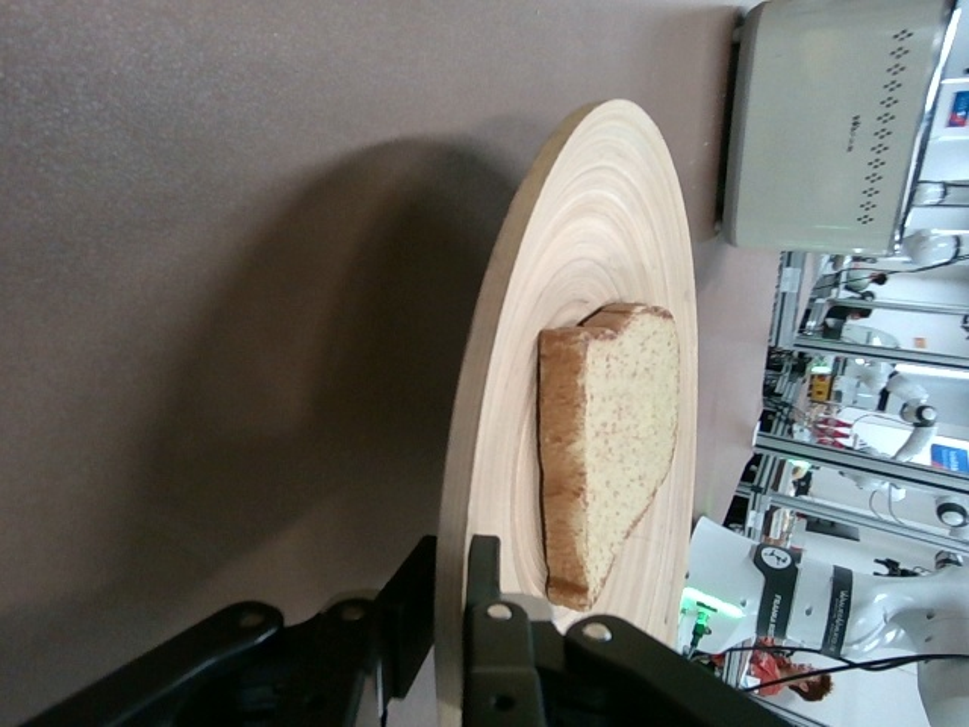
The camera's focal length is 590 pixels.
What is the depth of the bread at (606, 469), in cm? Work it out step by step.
Actual size ~ 12.0 cm
Edge pixels: (604, 582), (610, 305)
Apparent size = sqrt((610 - 604)**2 + (582 - 305)**2) = 277 px
Distance from the camera = focal length * actual size / apparent size = 590 * 12.0 / 277 = 25.6 cm
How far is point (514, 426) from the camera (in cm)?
20.1
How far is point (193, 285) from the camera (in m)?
0.152
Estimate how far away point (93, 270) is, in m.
0.131
